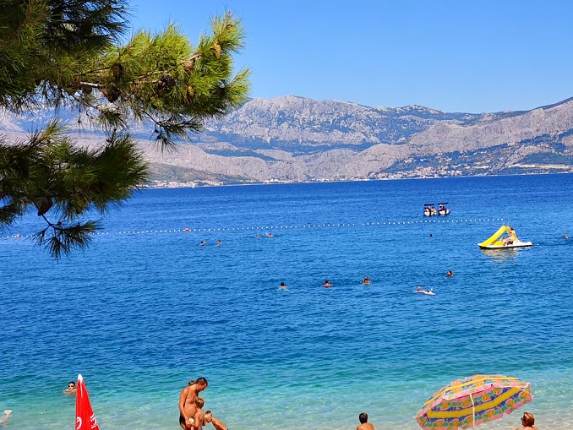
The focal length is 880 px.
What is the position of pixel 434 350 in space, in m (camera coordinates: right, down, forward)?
(4.75, 4.32, 27.65)

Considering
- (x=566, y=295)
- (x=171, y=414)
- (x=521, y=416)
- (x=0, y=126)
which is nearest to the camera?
(x=0, y=126)

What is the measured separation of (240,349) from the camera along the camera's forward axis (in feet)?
98.7

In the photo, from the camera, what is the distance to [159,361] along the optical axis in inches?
1128

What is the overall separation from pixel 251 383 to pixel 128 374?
4.25m

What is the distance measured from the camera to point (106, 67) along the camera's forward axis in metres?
6.33

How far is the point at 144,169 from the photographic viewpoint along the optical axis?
6.40m

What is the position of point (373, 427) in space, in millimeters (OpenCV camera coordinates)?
(1948, 4694, 19239)

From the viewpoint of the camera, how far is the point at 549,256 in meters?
56.2

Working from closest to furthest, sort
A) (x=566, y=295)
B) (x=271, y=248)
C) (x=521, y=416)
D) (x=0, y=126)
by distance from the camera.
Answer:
(x=0, y=126), (x=521, y=416), (x=566, y=295), (x=271, y=248)

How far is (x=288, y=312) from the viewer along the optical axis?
1481 inches

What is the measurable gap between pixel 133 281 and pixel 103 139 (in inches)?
1899

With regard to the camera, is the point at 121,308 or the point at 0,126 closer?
the point at 0,126

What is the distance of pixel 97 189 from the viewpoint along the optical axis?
20.7 ft

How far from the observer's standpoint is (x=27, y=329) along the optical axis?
3686 cm

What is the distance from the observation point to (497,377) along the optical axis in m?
14.9

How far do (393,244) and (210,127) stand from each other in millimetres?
65373

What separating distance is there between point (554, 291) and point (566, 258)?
1554cm

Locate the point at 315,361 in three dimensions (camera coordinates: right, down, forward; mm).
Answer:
(934, 4565, 27255)

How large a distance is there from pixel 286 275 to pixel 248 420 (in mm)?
31718

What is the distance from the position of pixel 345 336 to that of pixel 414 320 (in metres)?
3.85

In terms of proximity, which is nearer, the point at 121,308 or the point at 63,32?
the point at 63,32

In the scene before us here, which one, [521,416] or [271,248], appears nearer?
[521,416]
